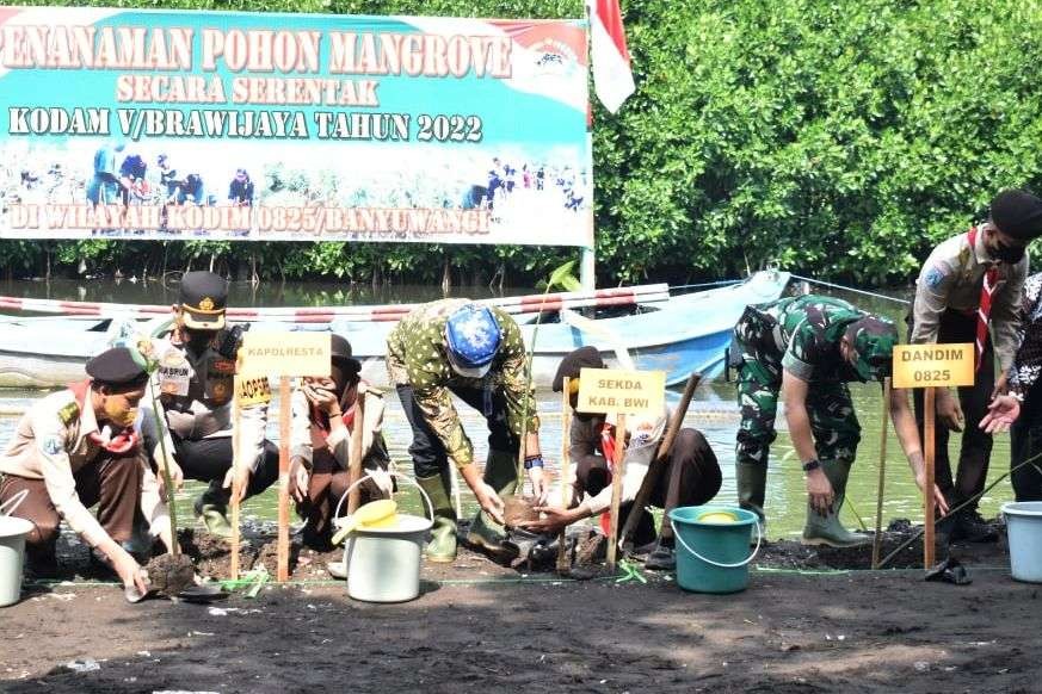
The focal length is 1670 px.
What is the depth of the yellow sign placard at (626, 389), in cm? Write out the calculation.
Edge pixels: (578, 390), (664, 394)
True size ≈ 37.9 cm
Apparent size = √((664 - 578)² + (394 - 390)²) = 86 px
Depth = focal length × true size / apparent size = 1670 × 37.9 / 86 = 736.0 cm
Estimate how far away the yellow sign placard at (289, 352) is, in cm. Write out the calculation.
Edge pixels: (238, 355), (331, 355)
True size ≈ 41.2 cm
Apparent size = 331 - 238 = 93 px
Depth = focal length × true size / apparent size = 1670 × 41.2 / 93 = 739.8 cm
